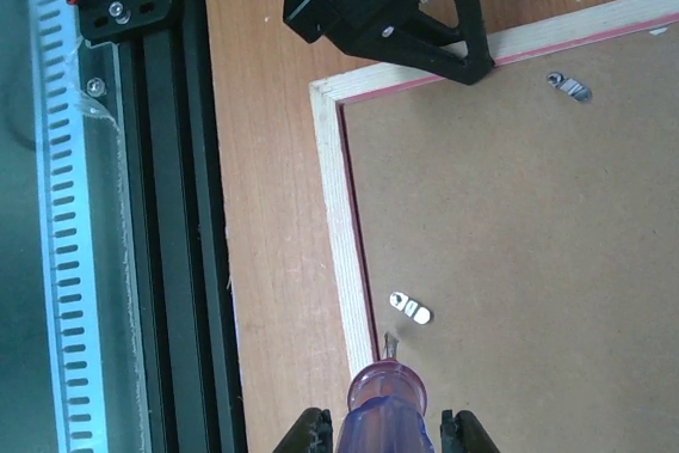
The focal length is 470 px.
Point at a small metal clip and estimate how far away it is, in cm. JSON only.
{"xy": [571, 86], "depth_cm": 23.2}
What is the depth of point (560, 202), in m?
0.233
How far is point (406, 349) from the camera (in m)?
0.248
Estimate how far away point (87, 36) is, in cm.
30.4
